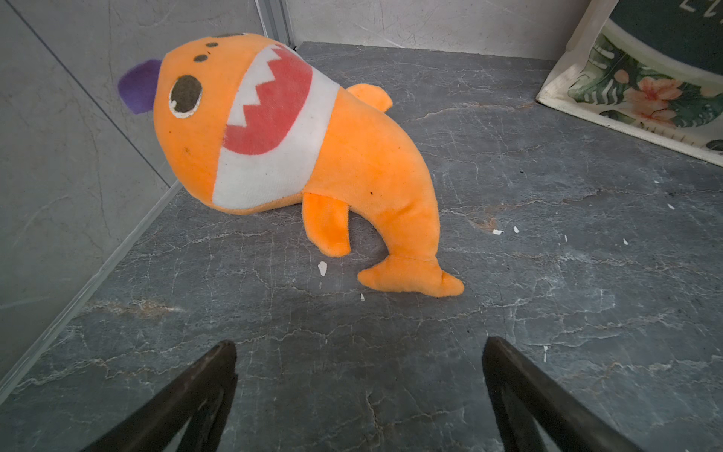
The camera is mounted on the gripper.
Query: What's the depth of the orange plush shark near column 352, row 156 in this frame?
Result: ~0.153 meters
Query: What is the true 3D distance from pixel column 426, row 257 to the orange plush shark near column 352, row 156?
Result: ~0.072 meters
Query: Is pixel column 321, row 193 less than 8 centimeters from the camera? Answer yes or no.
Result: No
